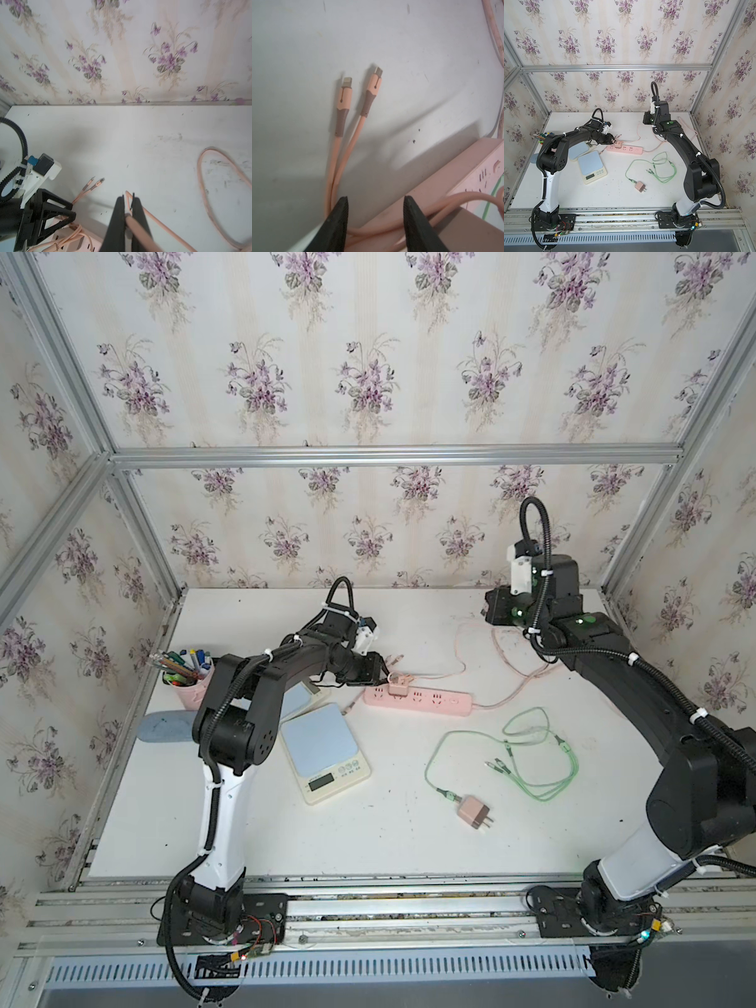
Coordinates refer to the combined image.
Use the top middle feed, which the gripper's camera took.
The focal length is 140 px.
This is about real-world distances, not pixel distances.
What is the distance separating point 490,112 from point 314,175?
0.873 ft

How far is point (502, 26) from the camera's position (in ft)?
0.84

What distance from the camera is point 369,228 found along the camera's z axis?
0.10 m

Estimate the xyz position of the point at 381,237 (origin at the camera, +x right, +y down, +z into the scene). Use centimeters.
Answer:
(0.3, 7.1, 9.7)

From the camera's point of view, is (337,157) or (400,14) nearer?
(337,157)

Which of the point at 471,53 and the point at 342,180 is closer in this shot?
the point at 342,180

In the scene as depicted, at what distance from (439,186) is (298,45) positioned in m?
0.15

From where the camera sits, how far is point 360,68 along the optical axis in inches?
4.17

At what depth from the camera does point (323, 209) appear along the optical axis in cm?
9.5

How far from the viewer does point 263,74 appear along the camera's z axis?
0.08m

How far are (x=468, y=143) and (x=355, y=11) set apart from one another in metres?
0.19

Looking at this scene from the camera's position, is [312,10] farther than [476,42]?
No

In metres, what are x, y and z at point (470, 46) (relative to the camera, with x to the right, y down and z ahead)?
(0.125, -0.102, 0.192)

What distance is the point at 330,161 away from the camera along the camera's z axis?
0.10 meters

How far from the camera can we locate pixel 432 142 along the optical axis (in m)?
0.15

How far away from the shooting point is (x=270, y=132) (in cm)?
7.8

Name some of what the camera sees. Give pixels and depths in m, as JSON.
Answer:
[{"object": "pink power strip", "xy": [478, 172], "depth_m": 0.147}]

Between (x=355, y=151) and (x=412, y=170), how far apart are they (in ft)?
0.20
